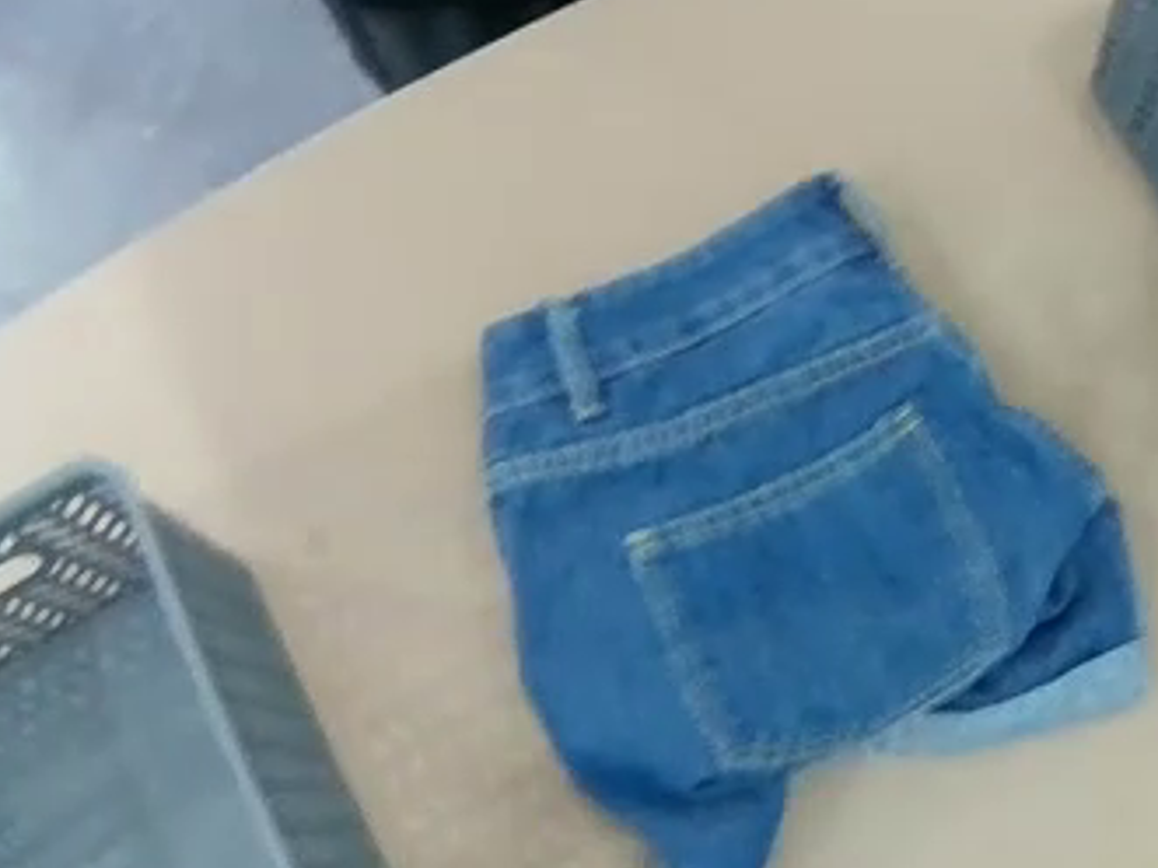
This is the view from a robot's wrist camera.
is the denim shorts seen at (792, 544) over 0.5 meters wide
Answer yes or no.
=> No
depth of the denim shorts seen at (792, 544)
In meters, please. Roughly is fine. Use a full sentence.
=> In camera coordinates, the denim shorts seen at (792, 544) has a depth of 0.50 meters.
